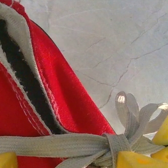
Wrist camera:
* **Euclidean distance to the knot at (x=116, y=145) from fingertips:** 1 in
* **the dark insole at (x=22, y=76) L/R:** left
